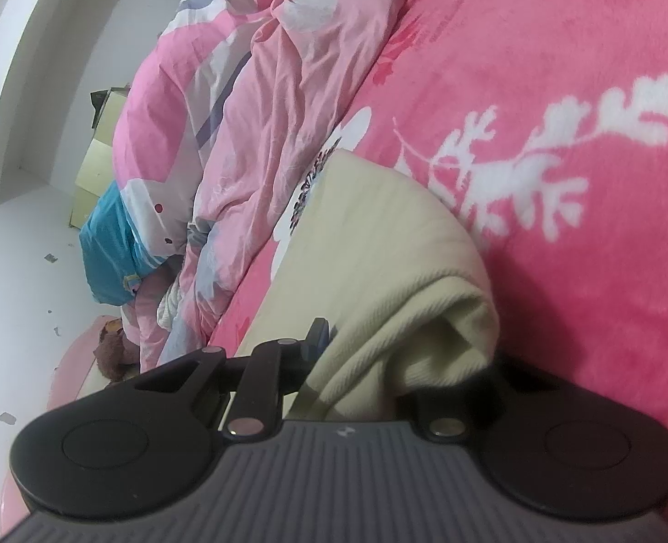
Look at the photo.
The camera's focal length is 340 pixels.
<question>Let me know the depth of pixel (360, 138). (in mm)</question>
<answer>That's 328 millimetres.</answer>
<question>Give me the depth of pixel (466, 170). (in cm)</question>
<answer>13.4 centimetres, roughly.</answer>
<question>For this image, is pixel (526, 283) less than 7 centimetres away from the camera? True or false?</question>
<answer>false</answer>
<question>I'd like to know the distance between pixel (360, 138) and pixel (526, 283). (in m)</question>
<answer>roughly 0.277 metres</answer>
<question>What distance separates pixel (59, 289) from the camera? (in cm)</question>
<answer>155.1 centimetres from the camera.</answer>
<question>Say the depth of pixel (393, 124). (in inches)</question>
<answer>The camera is 10.0 inches from pixel (393, 124).</answer>
